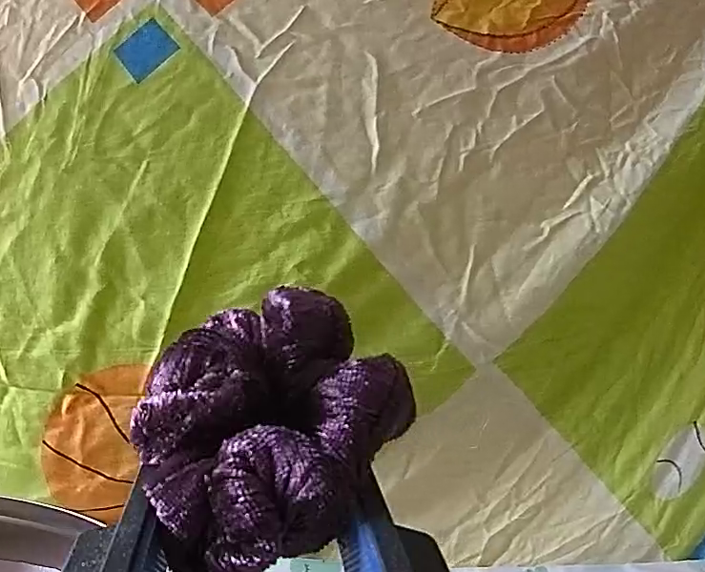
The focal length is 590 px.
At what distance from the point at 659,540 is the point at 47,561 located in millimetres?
509

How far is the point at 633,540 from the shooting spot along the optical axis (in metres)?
0.450

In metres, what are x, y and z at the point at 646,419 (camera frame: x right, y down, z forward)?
(0.257, 0.108, 0.451)

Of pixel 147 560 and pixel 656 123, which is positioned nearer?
pixel 147 560

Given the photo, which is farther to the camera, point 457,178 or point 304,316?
point 457,178

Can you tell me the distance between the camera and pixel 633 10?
16.47 inches

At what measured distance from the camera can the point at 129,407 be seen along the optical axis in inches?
15.31

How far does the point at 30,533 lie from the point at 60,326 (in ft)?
0.489

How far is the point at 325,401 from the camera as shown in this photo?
0.110 m

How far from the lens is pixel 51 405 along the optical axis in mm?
383

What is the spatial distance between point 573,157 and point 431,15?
0.148 m

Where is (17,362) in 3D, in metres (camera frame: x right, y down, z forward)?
(-0.245, 0.055, 0.378)

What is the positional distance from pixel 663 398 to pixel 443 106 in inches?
11.91

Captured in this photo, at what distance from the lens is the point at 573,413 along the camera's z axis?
17.69 inches

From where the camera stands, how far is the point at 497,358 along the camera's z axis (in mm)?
424

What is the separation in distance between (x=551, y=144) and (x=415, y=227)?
0.415 feet

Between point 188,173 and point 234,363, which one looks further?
point 188,173

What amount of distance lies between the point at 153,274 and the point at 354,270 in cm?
13.8

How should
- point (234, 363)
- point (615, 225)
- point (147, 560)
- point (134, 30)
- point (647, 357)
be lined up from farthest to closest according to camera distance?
1. point (647, 357)
2. point (615, 225)
3. point (134, 30)
4. point (234, 363)
5. point (147, 560)

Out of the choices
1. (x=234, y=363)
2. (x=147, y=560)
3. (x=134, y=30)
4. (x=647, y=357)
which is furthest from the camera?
(x=647, y=357)

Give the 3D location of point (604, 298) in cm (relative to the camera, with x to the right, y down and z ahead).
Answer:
(20.0, 0.7, 43.3)

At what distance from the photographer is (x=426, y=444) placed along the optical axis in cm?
43.2

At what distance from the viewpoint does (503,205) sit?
0.412 meters
